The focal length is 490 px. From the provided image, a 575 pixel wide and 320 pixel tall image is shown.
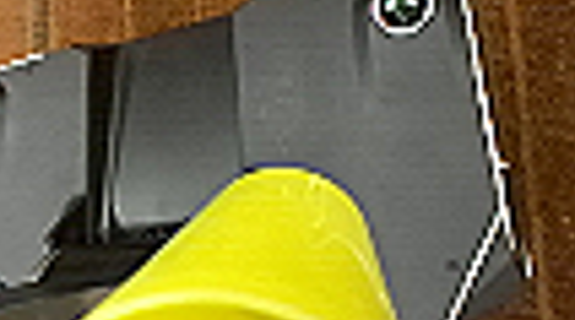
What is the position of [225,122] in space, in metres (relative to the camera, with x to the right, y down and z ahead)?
(-0.066, -0.041, 0.523)

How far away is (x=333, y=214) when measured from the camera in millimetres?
179

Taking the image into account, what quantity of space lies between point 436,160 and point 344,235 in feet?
0.915

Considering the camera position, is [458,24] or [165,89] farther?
[165,89]

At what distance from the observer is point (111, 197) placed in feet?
1.817

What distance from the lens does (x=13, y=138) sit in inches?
23.38

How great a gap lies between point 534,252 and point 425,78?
352mm

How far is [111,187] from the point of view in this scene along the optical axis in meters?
0.556

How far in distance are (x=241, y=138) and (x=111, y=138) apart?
18.0cm

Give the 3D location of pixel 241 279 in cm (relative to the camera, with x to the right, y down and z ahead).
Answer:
(-0.9, 2.5, 10.2)

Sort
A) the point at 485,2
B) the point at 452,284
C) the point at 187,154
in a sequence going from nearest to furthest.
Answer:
the point at 452,284 < the point at 187,154 < the point at 485,2

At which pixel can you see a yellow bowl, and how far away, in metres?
(241, 301), 0.094 metres

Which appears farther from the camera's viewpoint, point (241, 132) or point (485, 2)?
point (485, 2)

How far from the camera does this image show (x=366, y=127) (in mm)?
436

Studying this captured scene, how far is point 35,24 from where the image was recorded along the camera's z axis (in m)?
0.949

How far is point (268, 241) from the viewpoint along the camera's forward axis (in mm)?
130

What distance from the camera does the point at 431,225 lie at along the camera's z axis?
1.333 feet

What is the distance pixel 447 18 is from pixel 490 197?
6.29 inches
